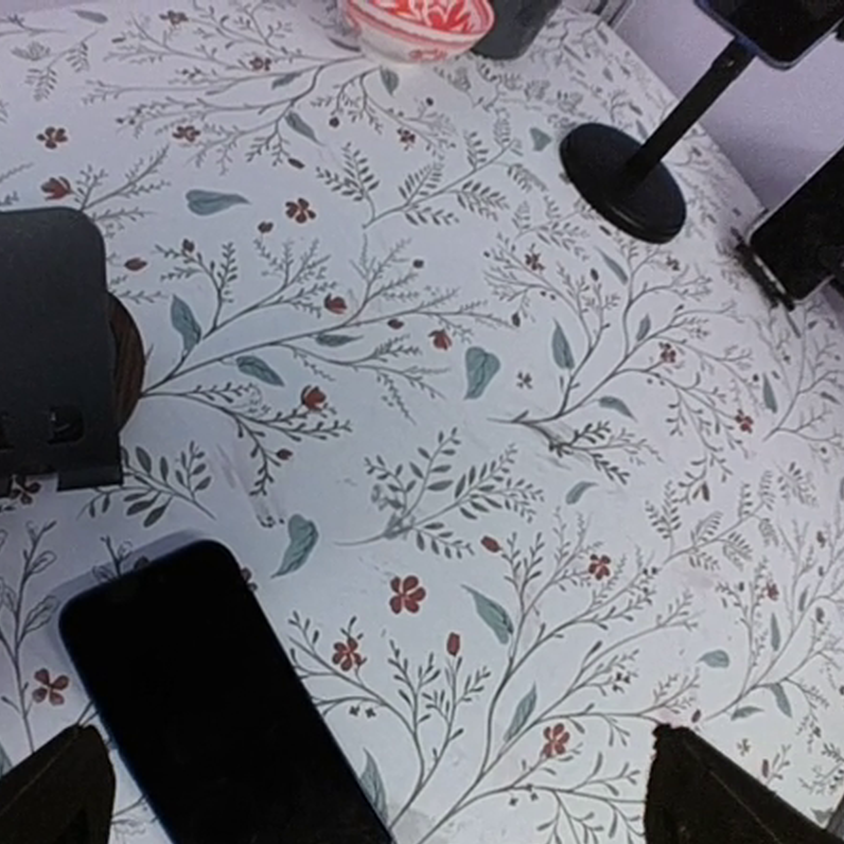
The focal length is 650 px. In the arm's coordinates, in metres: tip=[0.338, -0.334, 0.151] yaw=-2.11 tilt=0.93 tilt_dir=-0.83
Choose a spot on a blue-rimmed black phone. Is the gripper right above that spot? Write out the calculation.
Blue-rimmed black phone: pixel (778, 29)
Going straight down, the gripper lands at: (239, 740)
Offset right in the image ≈ 0.214 m
Offset up in the image ≈ 0.317 m
Image right, in the arm's axes = (cos(yaw), sin(yaw)) = (cos(-2.11), sin(-2.11)) = (-0.513, -0.858)
Image up, in the arm's axes = (-sin(yaw), cos(yaw)) = (0.858, -0.513)
Move = offset right × image right + offset up × image up = 0.214 × (-0.513, -0.858) + 0.317 × (0.858, -0.513) = (0.162, -0.346) m
New position = tip + move = (0.338, -0.334) + (0.162, -0.346) = (0.500, -0.680) m
Length of the move = √(0.162² + (-0.346)²) = 0.382 m
Lined up (within 0.02 m)? 0.382 ≥ 0.02, so no
